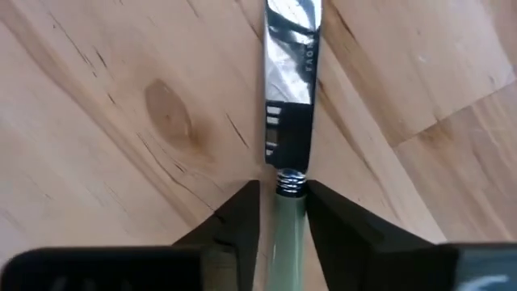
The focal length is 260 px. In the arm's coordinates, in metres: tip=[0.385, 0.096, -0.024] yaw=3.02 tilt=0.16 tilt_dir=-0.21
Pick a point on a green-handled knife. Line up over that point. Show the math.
Green-handled knife: at (284, 218)
Where the gripper would land: (288, 190)
Error right in the picture ≈ 0.000 m
Error up in the picture ≈ -0.002 m
Picture right, in the arm's axes = (cos(yaw), sin(yaw)) = (cos(3.02), sin(3.02)) = (-0.993, 0.121)
Picture up, in the arm's axes = (-sin(yaw), cos(yaw)) = (-0.121, -0.993)
Move = error right × picture right + error up × picture up = 0.000 × (-0.993, 0.121) + (-0.002) × (-0.121, -0.993) = (0.000, 0.002) m
New position = tip + move = (0.385, 0.096) + (0.000, 0.002) = (0.385, 0.098) m
Distance to move = √(0.000² + 0.002²) = 0.002 m
Already lined up (within 0.02 m)? 0.002 < 0.02, so yes
